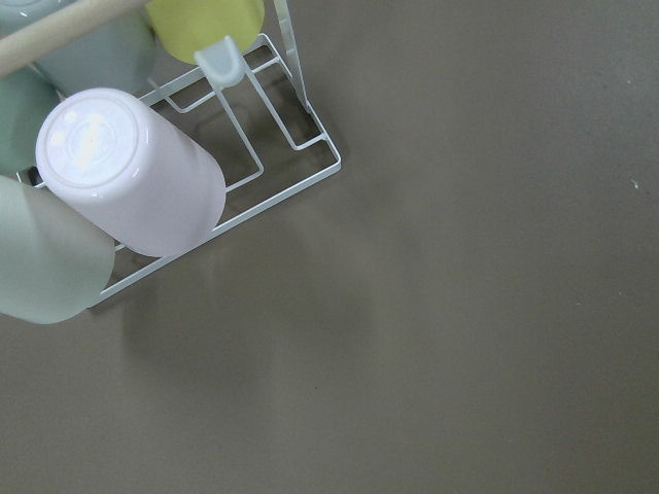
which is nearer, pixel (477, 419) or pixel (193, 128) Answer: pixel (477, 419)
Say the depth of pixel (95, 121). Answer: approx. 0.215 m
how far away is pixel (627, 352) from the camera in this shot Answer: approx. 0.340 m
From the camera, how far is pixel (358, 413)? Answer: approx. 0.340 m
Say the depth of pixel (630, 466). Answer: approx. 0.325 m
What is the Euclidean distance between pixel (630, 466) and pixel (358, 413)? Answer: approx. 0.188 m
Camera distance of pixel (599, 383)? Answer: approx. 0.337 m
